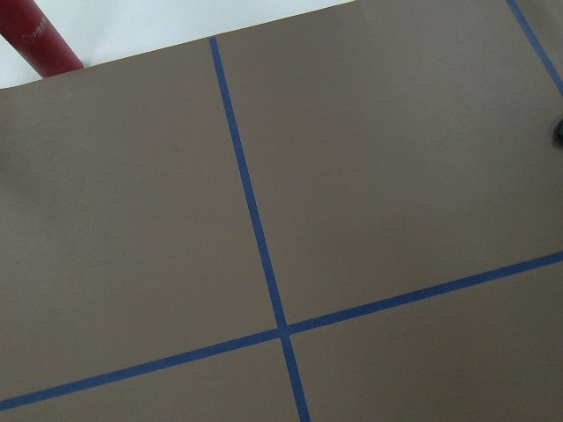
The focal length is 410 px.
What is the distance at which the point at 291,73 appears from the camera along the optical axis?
523 millimetres

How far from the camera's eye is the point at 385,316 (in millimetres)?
423

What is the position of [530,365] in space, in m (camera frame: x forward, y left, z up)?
(0.400, -0.244, -0.149)

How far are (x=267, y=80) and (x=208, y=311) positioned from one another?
0.964 ft

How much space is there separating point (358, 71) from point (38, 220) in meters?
0.428

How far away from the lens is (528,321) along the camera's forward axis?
41.3 centimetres

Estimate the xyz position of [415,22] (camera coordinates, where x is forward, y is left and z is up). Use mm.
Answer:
(538, -176, 252)

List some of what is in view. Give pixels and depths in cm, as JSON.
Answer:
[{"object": "red cylinder", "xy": [39, 35], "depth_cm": 49.7}]

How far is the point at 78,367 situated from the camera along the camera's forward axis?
42.3cm

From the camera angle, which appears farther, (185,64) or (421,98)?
(185,64)

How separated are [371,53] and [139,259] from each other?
0.383 metres

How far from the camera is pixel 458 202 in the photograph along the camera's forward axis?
0.457 meters

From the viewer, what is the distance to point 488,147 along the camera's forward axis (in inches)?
18.75

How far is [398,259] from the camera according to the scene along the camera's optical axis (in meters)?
0.441

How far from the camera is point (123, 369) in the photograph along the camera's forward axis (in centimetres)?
42.0

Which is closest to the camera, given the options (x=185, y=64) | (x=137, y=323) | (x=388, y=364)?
(x=388, y=364)

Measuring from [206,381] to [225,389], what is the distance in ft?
0.069

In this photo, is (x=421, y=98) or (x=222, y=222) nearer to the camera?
(x=222, y=222)
